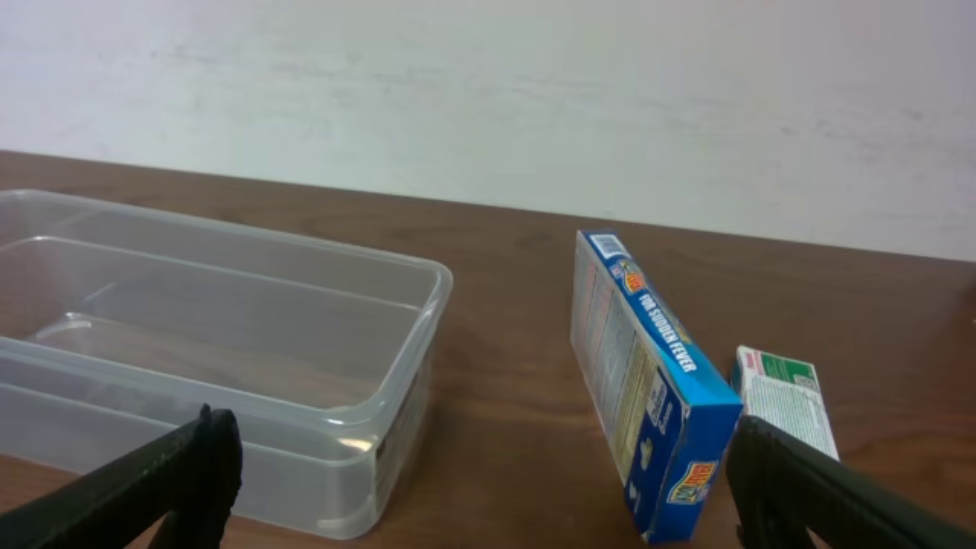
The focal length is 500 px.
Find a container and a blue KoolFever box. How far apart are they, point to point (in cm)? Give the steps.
Container: pixel (174, 311), depth ≈ 35.3 cm
Blue KoolFever box: pixel (668, 406), depth ≈ 22.3 cm
Difference in the image plane ≈ 30.8 cm
Depth difference = 35.3 - 22.3 = 13.0 cm
Distance = √(difference in the image plane² + depth difference²) = √(30.8² + 13.0²) = 33.4 cm
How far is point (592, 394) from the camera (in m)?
0.342
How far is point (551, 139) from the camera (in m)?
0.559
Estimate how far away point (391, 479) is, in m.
0.263
